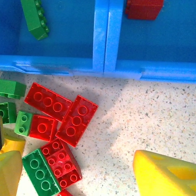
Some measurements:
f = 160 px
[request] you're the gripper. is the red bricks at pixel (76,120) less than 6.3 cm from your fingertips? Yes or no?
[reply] no
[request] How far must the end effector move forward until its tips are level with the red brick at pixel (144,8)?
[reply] 16.9 cm
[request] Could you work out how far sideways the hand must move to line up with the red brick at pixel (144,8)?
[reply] 8.7 cm right
